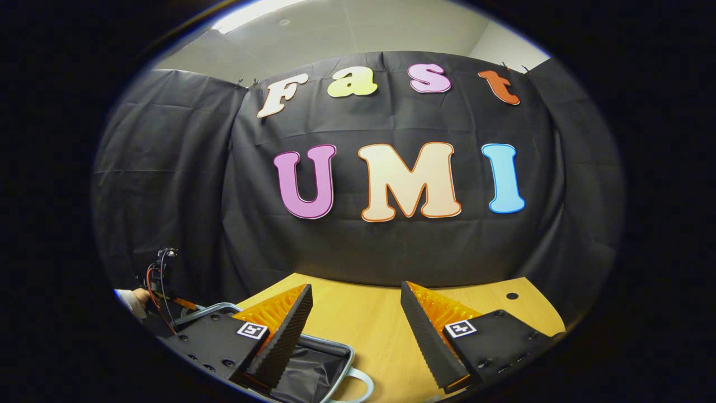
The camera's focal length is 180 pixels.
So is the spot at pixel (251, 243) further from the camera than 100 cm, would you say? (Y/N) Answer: N
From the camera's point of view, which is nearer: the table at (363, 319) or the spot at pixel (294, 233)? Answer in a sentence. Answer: In the depth comparison of the table at (363, 319) and the spot at pixel (294, 233), the closer one is the table at (363, 319).
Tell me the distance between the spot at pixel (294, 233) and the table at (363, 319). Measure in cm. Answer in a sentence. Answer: A straight line from the spot at pixel (294, 233) to the table at (363, 319) would be 46.6 cm long.
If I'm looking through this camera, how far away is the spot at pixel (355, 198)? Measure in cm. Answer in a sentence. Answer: Looking through the camera, the spot at pixel (355, 198) is about 65.6 cm away.
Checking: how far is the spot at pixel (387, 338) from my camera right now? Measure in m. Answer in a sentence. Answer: From the viewpoint of this photo, the spot at pixel (387, 338) is 0.367 m away.
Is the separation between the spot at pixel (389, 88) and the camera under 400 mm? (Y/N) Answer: N
